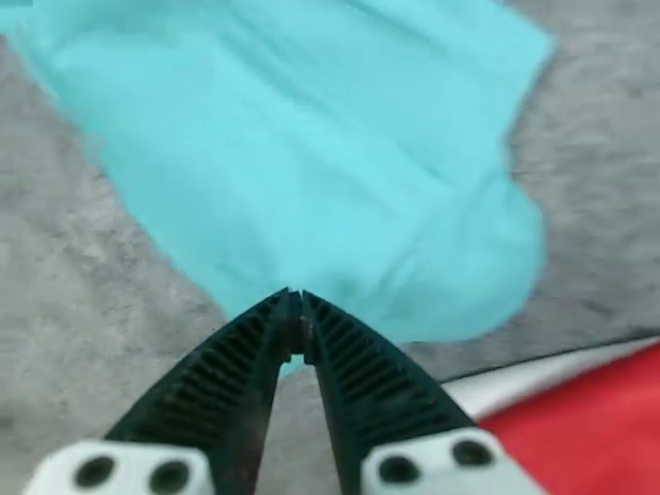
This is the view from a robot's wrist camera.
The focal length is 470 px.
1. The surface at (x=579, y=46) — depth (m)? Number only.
0.146
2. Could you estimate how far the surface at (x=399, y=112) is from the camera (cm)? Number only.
15.4
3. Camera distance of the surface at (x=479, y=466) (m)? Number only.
0.075
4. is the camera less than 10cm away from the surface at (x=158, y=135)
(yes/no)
No.
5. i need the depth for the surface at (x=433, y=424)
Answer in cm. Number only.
8.6
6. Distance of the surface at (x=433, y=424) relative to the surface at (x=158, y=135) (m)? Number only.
0.124
